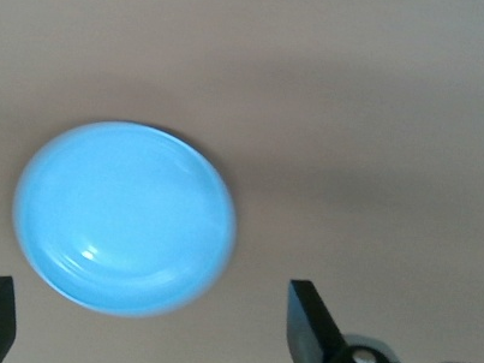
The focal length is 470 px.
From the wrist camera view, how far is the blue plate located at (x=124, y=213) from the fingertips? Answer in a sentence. The separation between the fingertips and the blue plate measures 293 millimetres.
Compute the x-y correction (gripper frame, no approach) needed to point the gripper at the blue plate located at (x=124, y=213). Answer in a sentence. In the gripper's own frame, pointing the fingers straight at the blue plate located at (x=124, y=213) calls for a shift of 47 millimetres to the left and 64 millimetres down.
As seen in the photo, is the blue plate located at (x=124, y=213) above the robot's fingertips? Yes.
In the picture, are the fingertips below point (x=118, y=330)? No.
